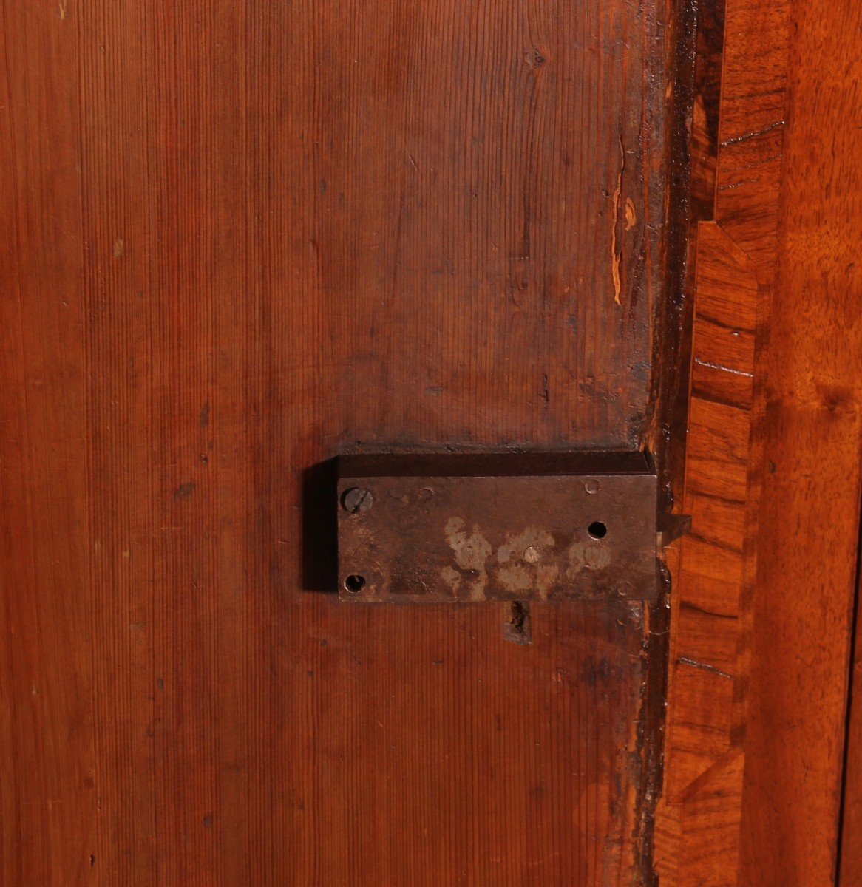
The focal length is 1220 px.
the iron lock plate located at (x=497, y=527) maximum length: 11 cm.
